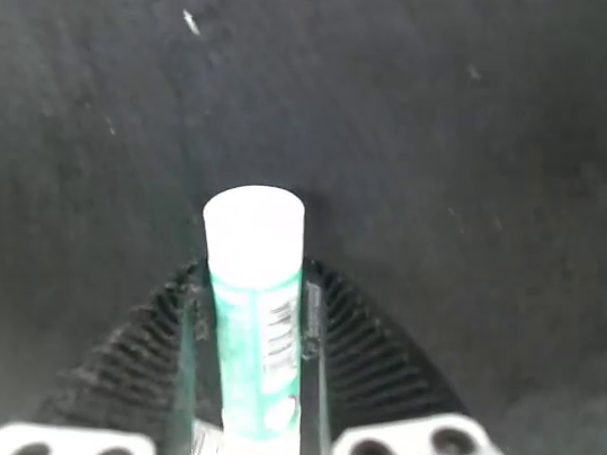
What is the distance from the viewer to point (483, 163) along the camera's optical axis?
4.70 inches

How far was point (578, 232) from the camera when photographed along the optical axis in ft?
0.41

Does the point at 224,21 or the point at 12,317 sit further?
the point at 12,317

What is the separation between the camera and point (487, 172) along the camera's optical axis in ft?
0.40

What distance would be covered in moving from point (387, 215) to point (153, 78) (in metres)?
0.07

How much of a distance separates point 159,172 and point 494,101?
0.08 m

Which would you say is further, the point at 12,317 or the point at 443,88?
the point at 12,317

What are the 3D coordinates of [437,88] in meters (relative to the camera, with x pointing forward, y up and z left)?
(0.112, 0.031, -0.030)

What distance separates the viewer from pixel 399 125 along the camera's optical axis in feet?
0.38

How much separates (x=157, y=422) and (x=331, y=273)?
5.9cm

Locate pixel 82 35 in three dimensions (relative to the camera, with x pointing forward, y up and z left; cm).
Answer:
(11.4, 4.3, 5.0)

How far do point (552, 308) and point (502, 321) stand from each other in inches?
0.52

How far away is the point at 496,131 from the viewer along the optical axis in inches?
4.54

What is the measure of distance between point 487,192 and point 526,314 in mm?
40

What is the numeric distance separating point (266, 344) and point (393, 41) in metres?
0.08

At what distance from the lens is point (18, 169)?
0.434ft

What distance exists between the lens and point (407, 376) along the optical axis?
94 millimetres

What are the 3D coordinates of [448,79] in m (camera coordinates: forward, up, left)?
(0.111, 0.032, -0.032)

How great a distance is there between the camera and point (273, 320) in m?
0.12

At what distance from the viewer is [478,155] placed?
11.9 centimetres
